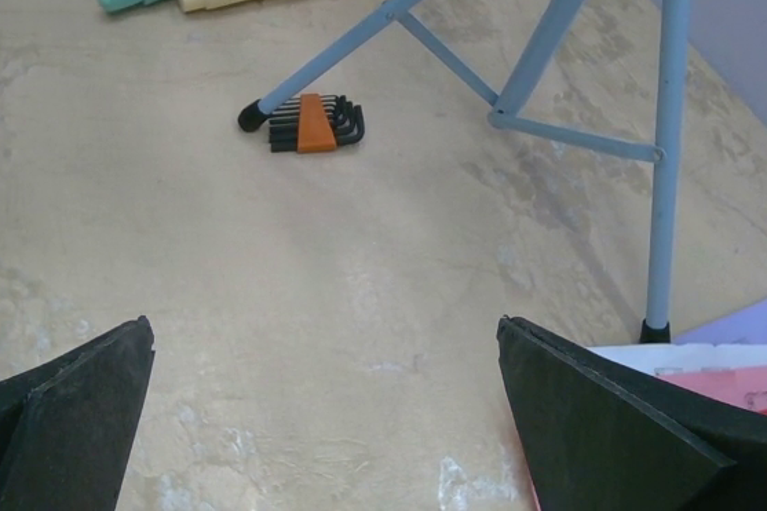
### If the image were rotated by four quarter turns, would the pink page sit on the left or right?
right

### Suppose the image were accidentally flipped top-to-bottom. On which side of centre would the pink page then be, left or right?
right

